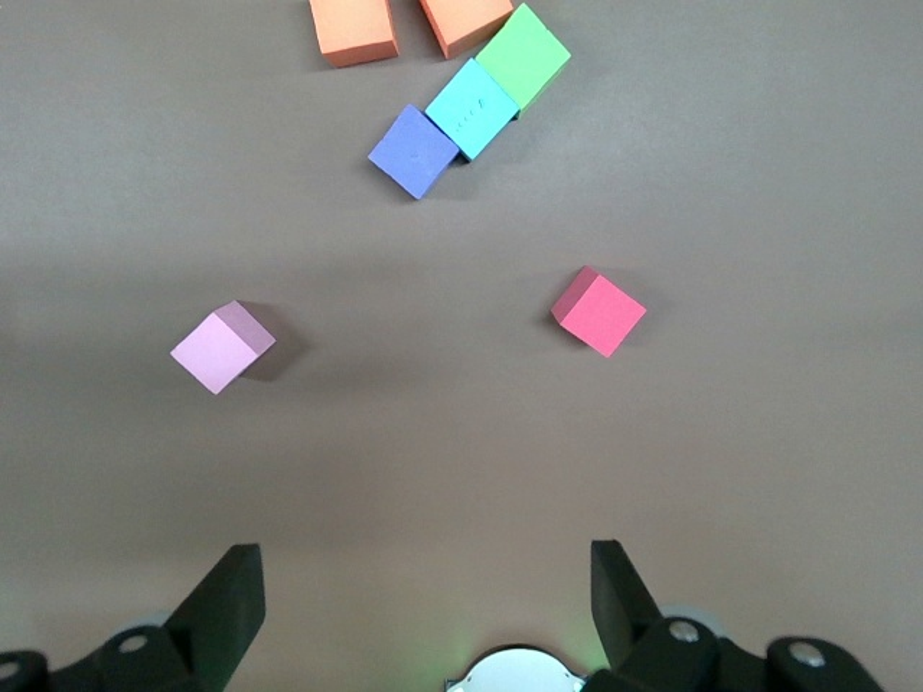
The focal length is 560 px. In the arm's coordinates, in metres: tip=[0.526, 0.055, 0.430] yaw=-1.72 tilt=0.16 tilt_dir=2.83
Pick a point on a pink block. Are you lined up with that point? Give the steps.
Pink block: at (594, 309)
Going straight down, the gripper lands at: (460, 293)
Error right in the picture: about 0.128 m
Error up in the picture: about -0.006 m
Picture right, in the arm's axes = (cos(yaw), sin(yaw)) = (cos(-1.72), sin(-1.72)) = (-0.149, -0.989)
Picture up, in the arm's axes = (-sin(yaw), cos(yaw)) = (0.989, -0.149)
Move = error right * picture right + error up * picture up = 0.128 * (-0.149, -0.989) + (-0.006) * (0.989, -0.149) = (-0.025, -0.126) m
New position = tip + move = (0.526, 0.055) + (-0.025, -0.126) = (0.501, -0.071) m
Length of the move = sqrt((-0.025)^2 + (-0.126)^2) = 0.128 m
Lined up (within 0.02 m)? 0.128 >= 0.02, so no
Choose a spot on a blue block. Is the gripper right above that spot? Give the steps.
Blue block: at (414, 152)
Going straight down, the gripper lands at: (460, 293)
Error right in the picture: about -0.037 m
Error up in the picture: about 0.137 m
Picture right, in the arm's axes = (cos(yaw), sin(yaw)) = (cos(-1.72), sin(-1.72)) = (-0.149, -0.989)
Picture up, in the arm's axes = (-sin(yaw), cos(yaw)) = (0.989, -0.149)
Move = error right * picture right + error up * picture up = -0.037 * (-0.149, -0.989) + 0.137 * (0.989, -0.149) = (0.141, 0.016) m
New position = tip + move = (0.526, 0.055) + (0.141, 0.016) = (0.667, 0.071) m
Length of the move = sqrt(0.141^2 + 0.016^2) = 0.142 m
Lined up (within 0.02 m)? 0.142 >= 0.02, so no
